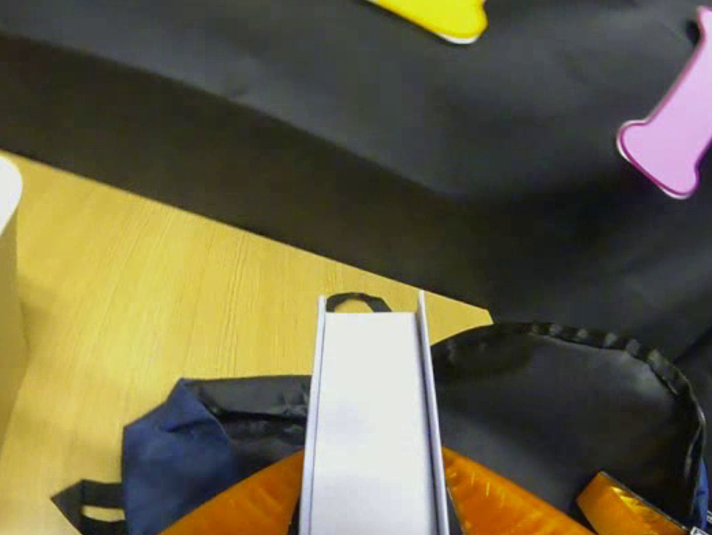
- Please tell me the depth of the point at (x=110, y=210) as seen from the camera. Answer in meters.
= 0.442
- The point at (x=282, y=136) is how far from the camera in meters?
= 0.454
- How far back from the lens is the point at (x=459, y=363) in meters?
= 0.230
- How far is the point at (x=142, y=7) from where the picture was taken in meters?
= 0.322
